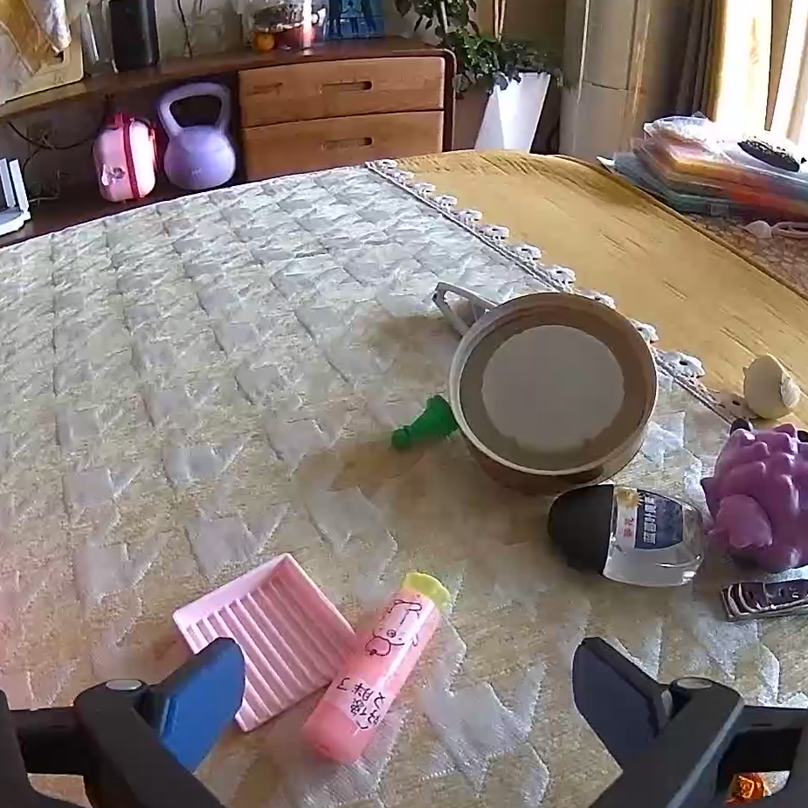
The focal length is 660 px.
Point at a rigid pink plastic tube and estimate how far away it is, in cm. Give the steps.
Pixel: (373, 668)
Endpoints: (352, 650), (405, 682)
Span in the image = sqrt((405 - 352)^2 + (682 - 650)^2) = 62 px
Real span: about 1.7 cm
Depth = focal length * real span / span in the image = 660 * 1.7 / 62 = 18.1 cm
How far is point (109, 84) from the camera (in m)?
1.213
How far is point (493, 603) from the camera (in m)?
0.204
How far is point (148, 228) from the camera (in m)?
0.429
